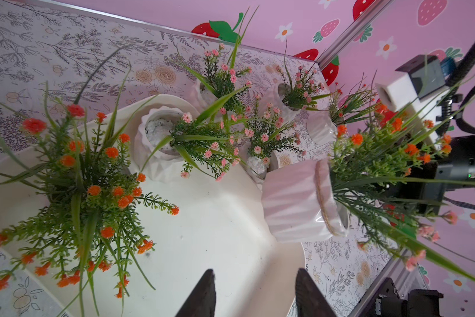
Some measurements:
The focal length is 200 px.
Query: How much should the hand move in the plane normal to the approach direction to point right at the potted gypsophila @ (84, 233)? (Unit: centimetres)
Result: 13.9 cm to the left, 2.9 cm down
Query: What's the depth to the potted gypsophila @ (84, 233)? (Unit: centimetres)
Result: about 15.7 cm
